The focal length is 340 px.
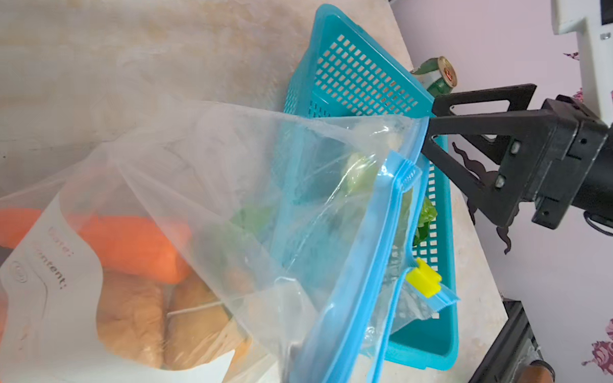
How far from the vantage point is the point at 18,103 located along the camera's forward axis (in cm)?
27.5

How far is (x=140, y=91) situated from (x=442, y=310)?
40.5 centimetres

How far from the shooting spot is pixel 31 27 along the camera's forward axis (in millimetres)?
293

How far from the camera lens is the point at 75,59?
0.311 metres

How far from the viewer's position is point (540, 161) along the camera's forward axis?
18.7 cm

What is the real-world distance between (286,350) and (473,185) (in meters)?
0.181

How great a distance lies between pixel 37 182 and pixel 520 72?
0.771 m

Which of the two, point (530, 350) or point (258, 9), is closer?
point (258, 9)

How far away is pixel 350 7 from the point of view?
0.638 meters

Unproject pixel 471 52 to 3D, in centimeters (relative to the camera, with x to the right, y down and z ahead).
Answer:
(35.1, -27.8, 71.0)

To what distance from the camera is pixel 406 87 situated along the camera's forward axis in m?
0.496

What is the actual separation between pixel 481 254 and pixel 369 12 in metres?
0.516

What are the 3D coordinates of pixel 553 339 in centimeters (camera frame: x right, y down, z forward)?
(51.1, 28.6, 72.2)

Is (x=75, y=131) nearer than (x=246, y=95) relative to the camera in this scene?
Yes

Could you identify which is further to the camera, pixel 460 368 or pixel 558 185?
pixel 460 368

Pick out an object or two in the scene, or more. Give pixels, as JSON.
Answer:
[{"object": "blue zipper", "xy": [342, 305]}]

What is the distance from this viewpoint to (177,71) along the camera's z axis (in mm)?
373

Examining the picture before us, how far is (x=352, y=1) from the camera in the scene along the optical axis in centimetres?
64.5
